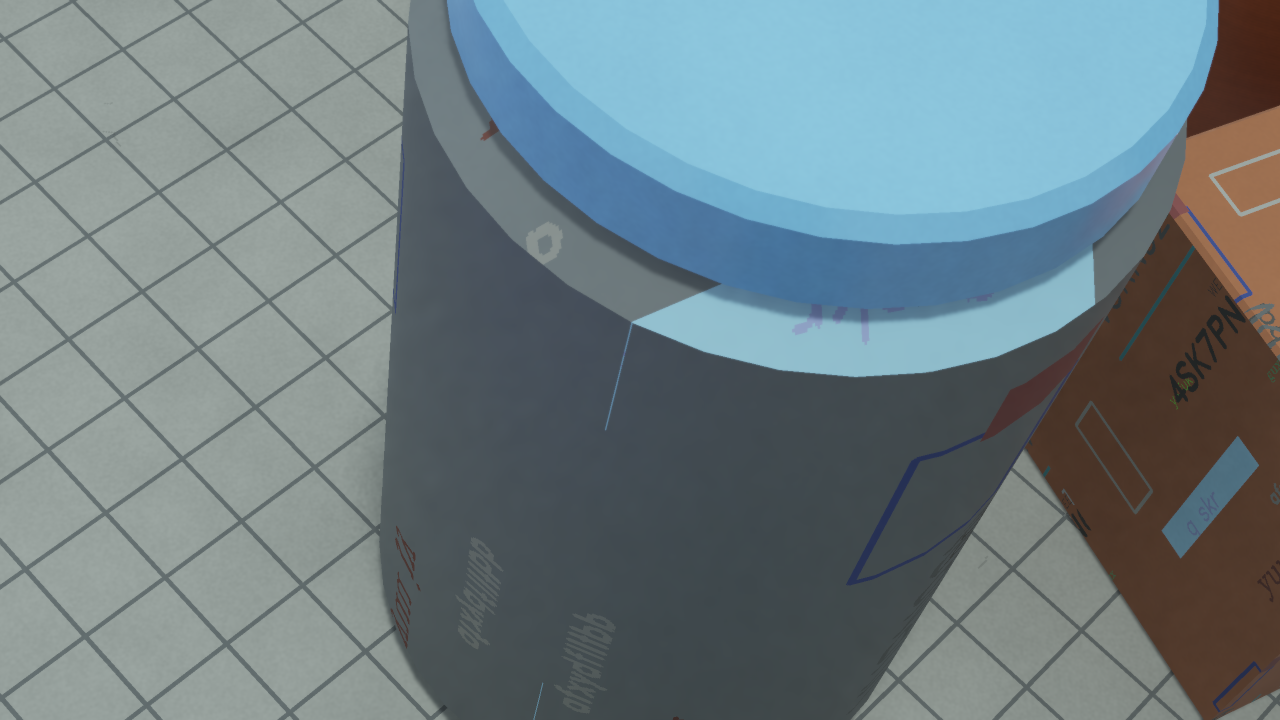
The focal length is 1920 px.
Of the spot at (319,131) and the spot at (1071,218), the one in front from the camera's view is the spot at (1071,218).
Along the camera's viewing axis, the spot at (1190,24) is 0.20 m out.
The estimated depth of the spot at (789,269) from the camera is 0.18 m.
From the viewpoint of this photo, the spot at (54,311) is 0.34 m away.
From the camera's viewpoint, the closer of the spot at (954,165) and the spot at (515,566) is the spot at (954,165).
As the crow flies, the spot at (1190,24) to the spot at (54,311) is 0.21 m.
